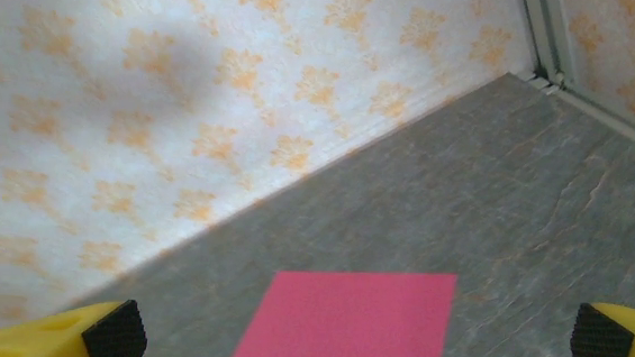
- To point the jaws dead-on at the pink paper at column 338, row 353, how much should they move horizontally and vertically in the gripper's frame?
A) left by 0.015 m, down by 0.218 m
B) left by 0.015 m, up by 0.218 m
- A
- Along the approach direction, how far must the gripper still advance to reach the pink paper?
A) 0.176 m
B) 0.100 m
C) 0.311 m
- A
